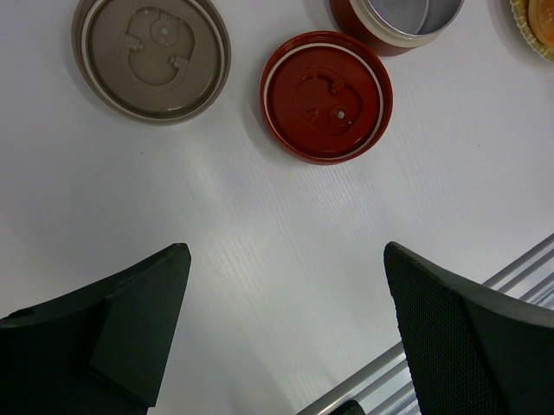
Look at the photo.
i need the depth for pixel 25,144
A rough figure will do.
10 in
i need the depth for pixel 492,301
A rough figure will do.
3 in
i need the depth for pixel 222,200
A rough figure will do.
12 in
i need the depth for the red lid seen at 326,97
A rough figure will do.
12 in
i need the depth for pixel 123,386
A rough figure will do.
4 in
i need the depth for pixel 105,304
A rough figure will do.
3 in
